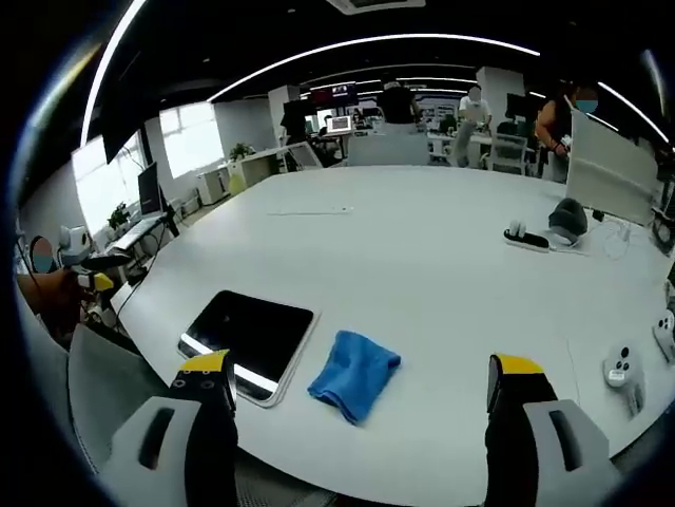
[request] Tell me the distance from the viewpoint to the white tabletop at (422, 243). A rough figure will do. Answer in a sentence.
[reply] The range from the camera to the white tabletop at (422, 243) is 45cm.
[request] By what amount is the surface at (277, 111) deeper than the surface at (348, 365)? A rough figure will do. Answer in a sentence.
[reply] The surface at (277, 111) is farther from the camera than the surface at (348, 365) by 450cm.
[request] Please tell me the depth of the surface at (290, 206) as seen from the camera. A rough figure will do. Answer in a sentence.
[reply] Judging by eye, the surface at (290, 206) is 75cm from the camera.
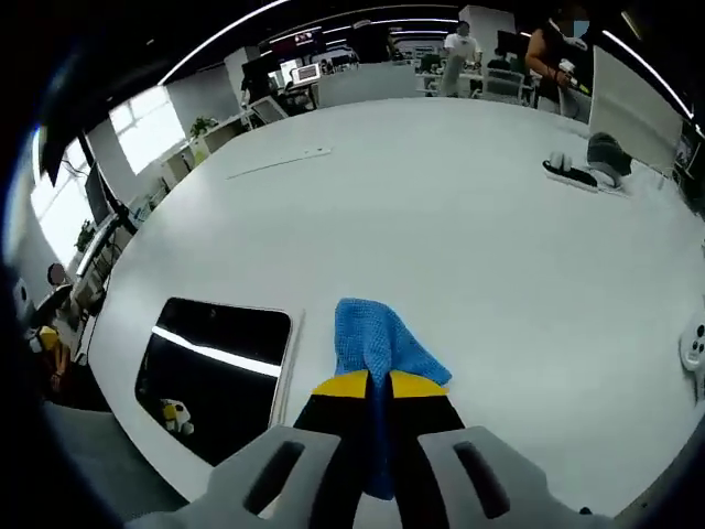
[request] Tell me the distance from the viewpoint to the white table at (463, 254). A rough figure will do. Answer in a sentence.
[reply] The range from the camera to the white table at (463, 254) is 20cm.
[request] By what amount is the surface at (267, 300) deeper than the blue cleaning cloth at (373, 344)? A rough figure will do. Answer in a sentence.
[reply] The surface at (267, 300) is farther from the camera than the blue cleaning cloth at (373, 344) by 10cm.
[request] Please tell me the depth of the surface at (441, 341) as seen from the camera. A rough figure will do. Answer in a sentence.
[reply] Judging by eye, the surface at (441, 341) is 16cm from the camera.
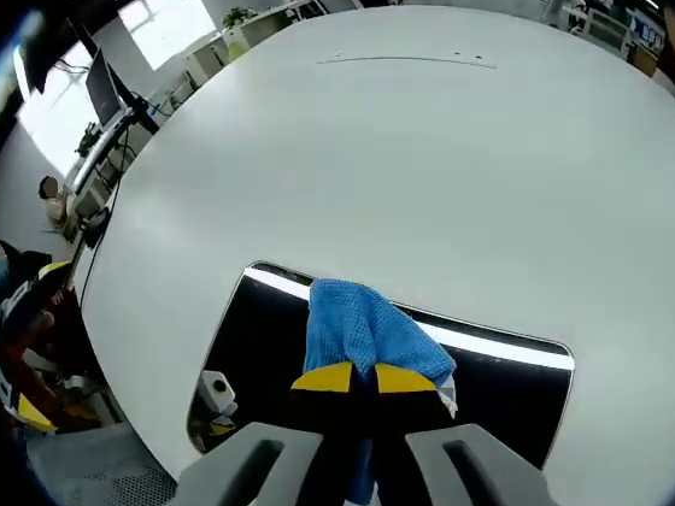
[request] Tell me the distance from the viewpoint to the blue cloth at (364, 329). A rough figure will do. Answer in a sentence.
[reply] The range from the camera to the blue cloth at (364, 329) is 11cm.
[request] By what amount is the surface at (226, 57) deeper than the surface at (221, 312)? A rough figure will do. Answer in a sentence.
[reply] The surface at (226, 57) is farther from the camera than the surface at (221, 312) by 294cm.
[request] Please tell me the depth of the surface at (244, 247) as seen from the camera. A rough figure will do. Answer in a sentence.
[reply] Judging by eye, the surface at (244, 247) is 20cm from the camera.
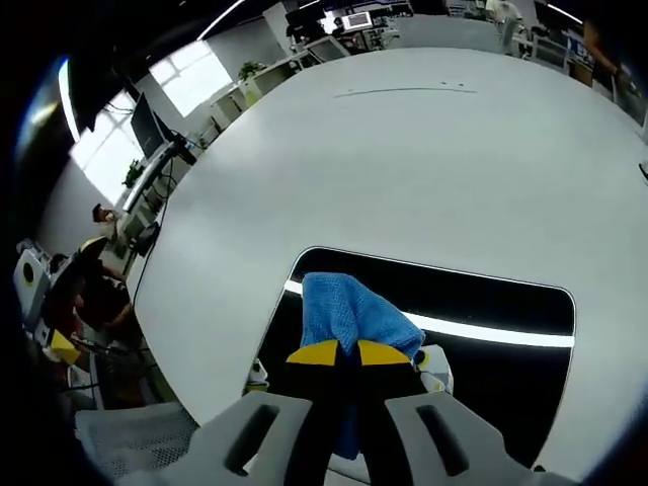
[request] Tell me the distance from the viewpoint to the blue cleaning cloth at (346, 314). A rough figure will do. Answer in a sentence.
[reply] The range from the camera to the blue cleaning cloth at (346, 314) is 11cm.
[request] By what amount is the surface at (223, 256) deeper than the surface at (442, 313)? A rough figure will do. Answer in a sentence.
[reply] The surface at (223, 256) is farther from the camera than the surface at (442, 313) by 11cm.
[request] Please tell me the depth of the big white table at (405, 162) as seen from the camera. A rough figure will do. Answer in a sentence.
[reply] Judging by eye, the big white table at (405, 162) is 20cm from the camera.
